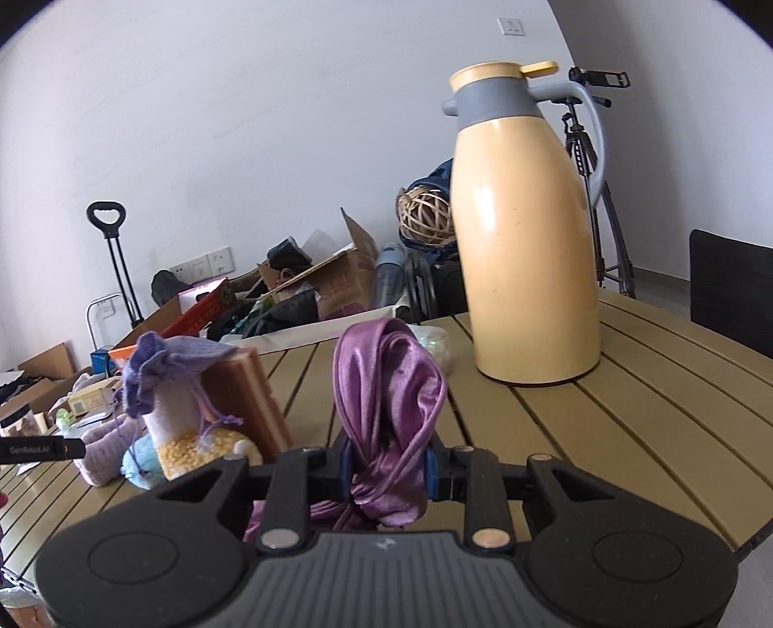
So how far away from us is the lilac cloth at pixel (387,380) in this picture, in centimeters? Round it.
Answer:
Maybe 12cm.
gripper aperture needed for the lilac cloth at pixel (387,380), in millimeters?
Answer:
I'd put it at 32mm.
